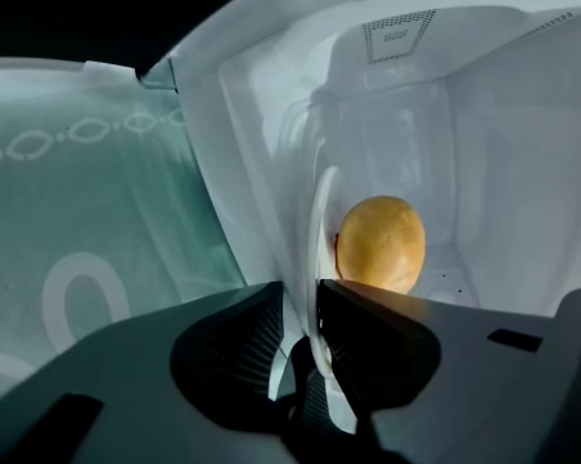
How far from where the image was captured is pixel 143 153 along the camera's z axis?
0.259 ft

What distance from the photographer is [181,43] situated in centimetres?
5.1

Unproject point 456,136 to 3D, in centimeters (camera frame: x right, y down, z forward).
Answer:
(24.0, -12.4, 20.1)

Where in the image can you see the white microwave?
(500, 124)

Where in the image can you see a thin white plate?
(323, 214)

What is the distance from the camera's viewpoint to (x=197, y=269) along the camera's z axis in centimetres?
11.3

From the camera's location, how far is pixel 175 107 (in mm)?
88

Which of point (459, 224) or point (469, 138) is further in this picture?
point (459, 224)

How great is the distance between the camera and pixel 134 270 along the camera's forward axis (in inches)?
3.17

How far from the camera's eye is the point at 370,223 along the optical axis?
11.8cm

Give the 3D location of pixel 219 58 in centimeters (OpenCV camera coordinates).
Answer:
(-3.0, -6.8, 5.6)

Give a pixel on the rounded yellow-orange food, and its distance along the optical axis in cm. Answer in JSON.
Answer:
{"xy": [381, 242], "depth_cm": 11.6}

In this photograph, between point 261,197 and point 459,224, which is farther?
point 459,224

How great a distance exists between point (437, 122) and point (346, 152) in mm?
148

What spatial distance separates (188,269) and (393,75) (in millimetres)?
303

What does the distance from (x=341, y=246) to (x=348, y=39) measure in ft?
0.510

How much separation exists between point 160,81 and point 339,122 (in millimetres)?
255

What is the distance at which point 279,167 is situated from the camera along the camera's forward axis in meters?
0.105

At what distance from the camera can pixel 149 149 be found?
81mm

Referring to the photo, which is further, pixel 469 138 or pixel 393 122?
pixel 393 122
